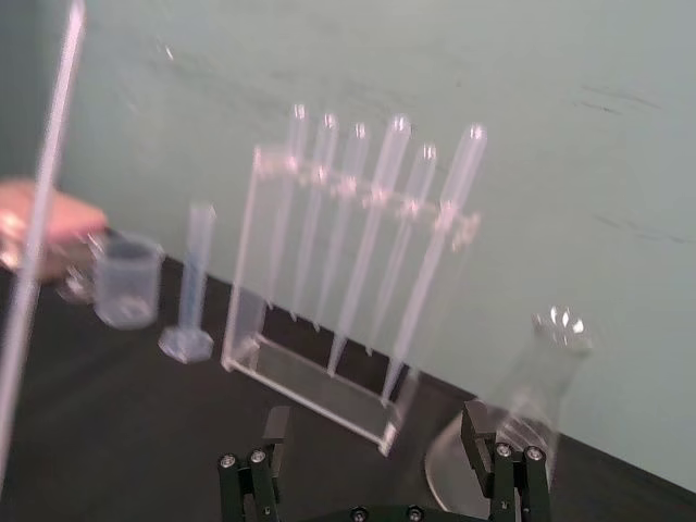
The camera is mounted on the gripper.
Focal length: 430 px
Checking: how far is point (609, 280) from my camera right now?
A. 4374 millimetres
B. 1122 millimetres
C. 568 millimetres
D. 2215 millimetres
C.
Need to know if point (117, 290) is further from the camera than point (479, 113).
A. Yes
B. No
B.
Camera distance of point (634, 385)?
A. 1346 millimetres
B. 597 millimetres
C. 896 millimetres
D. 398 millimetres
B.
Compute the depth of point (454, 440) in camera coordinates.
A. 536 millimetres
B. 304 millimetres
B.
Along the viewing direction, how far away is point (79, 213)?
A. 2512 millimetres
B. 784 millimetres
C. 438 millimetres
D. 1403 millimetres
C.
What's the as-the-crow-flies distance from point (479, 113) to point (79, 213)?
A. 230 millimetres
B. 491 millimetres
B.
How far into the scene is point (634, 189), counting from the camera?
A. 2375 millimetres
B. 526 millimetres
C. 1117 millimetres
B.
